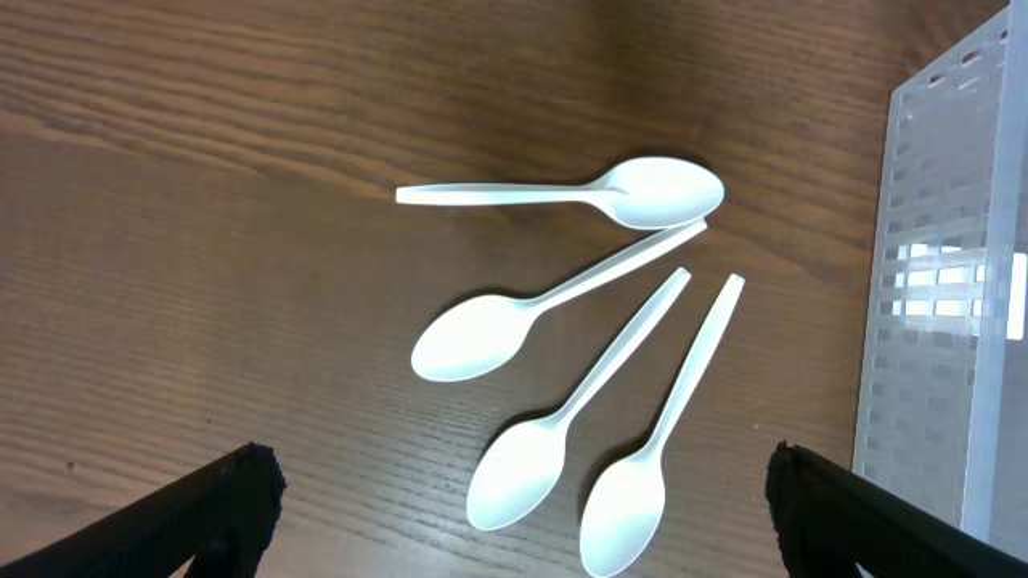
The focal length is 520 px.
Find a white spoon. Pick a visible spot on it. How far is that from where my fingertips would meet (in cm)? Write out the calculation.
Where the fingertips would meet: pixel (512, 474), depth ≈ 9.5 cm
White spoon: pixel (659, 191), depth ≈ 27.0 cm
Forward = object depth - fingertip depth = 27.0 - 9.5 = 17.5 cm
Right of the fingertips ≈ 7.4 cm
Down from the fingertips ≈ -8.4 cm
Total distance = √(forward² + right² + down²) = √(17.5² + 7.4² + (-8.4)²) = 20.8 cm
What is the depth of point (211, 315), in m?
0.28
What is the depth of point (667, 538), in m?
0.27
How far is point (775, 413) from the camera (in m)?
0.27
